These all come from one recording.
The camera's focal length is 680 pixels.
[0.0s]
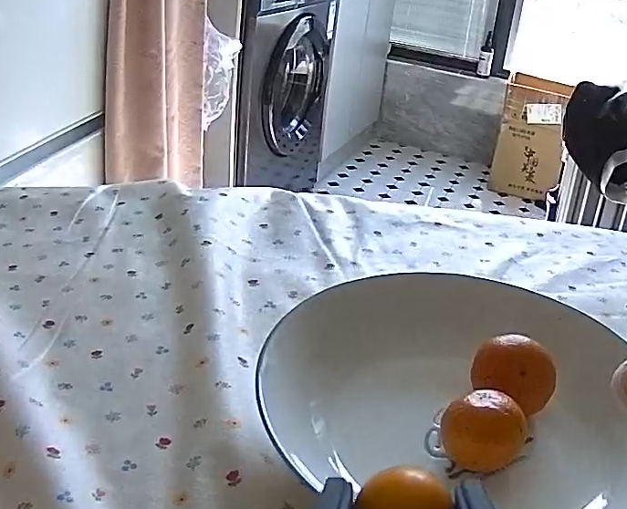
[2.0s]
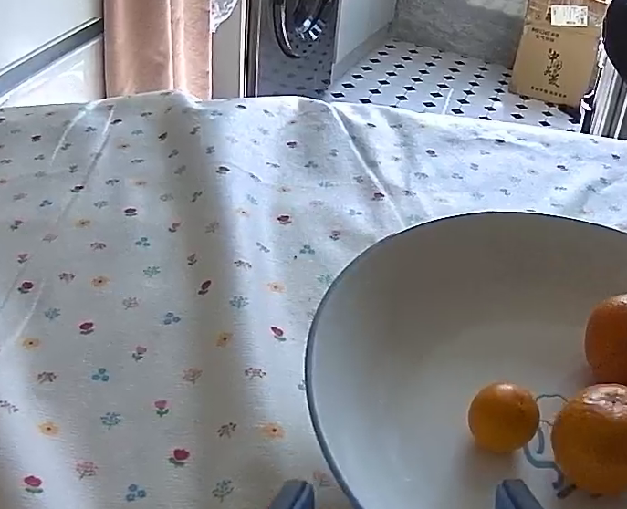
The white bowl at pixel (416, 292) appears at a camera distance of 0.9 ft.
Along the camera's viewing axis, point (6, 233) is 1.1 ft out.
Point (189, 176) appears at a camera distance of 1.2 ft.
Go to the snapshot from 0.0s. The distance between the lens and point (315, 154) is 7.5 ft.
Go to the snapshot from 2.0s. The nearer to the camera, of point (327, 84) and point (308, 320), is point (308, 320).
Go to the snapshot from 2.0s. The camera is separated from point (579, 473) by 0.7 ft.
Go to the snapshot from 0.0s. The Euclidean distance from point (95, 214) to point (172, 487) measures 0.9 ft.
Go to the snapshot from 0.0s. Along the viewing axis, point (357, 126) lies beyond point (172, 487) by 7.9 ft.
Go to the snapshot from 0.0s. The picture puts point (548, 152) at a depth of 7.9 ft.
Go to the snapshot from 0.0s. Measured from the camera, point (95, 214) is 1.7 ft away.
